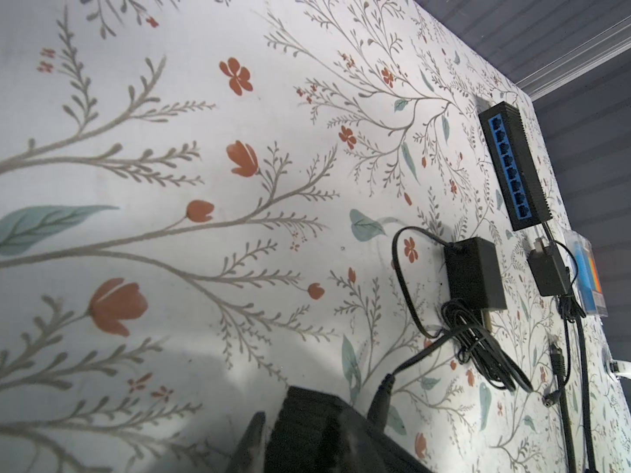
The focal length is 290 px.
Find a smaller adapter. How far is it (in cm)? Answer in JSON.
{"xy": [548, 267], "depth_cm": 35.1}
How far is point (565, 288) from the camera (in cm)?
35.0
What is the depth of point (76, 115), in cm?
9.4
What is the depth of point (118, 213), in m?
0.095
